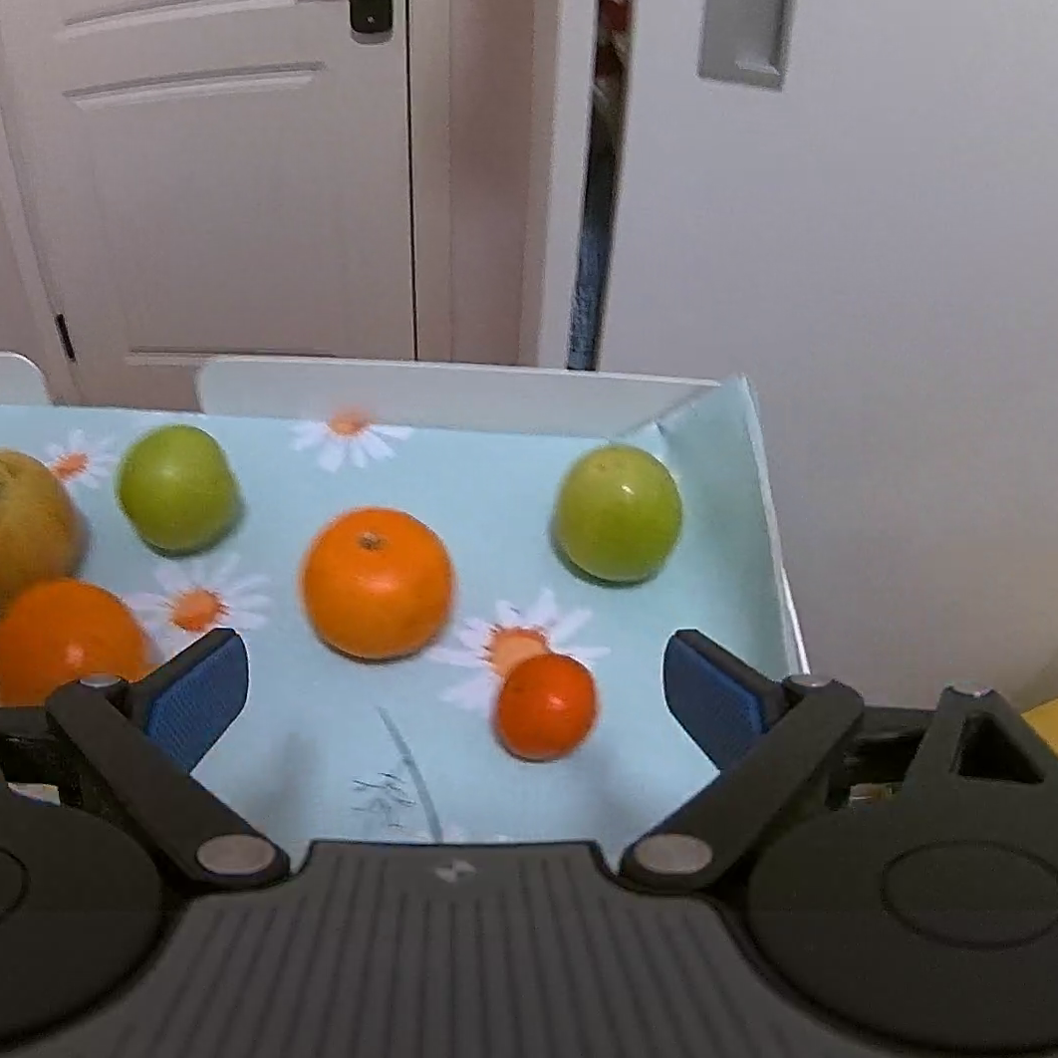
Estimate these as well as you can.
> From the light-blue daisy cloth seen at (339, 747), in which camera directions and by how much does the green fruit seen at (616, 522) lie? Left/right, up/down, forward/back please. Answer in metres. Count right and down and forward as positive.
[+0.103, -0.078, +0.033]
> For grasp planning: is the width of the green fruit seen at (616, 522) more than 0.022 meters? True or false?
True.
